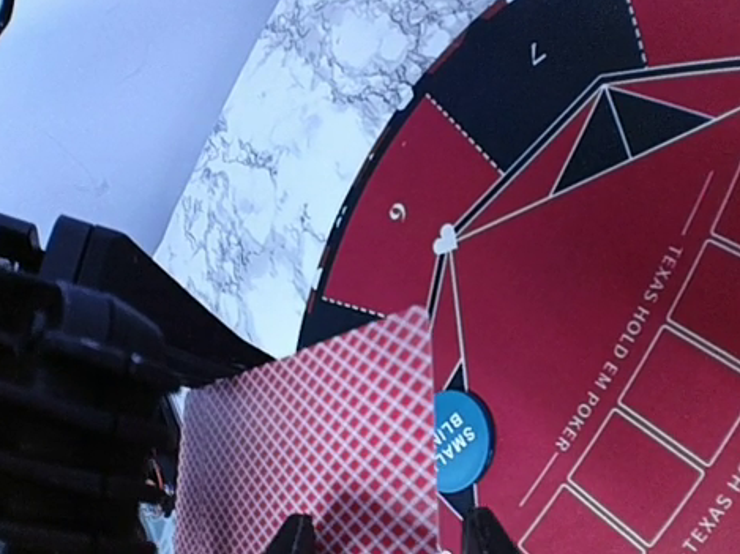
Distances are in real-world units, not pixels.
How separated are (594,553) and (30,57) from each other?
619 millimetres

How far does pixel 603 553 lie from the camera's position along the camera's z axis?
0.18 m

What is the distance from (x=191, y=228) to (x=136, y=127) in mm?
145

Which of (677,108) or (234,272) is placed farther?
(234,272)

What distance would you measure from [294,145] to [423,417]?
36.7 centimetres

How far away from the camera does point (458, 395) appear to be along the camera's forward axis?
0.808ft

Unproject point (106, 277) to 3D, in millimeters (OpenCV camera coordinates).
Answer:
(-59, 0, 113)

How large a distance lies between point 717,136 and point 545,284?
0.323 feet

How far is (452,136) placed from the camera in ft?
0.96

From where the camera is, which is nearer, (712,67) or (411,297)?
(712,67)

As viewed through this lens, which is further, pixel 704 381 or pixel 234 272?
pixel 234 272

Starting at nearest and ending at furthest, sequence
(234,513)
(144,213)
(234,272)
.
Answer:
(234,513)
(234,272)
(144,213)

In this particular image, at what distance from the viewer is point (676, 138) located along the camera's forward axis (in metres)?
0.20

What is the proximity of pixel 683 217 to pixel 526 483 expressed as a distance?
12.7cm

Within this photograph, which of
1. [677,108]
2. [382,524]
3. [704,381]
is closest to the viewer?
[382,524]

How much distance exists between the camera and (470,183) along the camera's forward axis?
0.905ft

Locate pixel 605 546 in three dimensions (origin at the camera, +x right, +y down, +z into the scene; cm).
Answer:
(9.0, 10.5, 18.0)

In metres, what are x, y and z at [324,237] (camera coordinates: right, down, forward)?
(-0.030, -0.026, 0.362)

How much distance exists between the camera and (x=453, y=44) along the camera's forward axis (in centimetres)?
31.1

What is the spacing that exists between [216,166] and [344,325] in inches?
11.30

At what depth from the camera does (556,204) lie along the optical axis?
235 mm

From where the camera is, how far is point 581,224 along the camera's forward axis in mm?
224

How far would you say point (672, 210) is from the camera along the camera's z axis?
19.3 centimetres
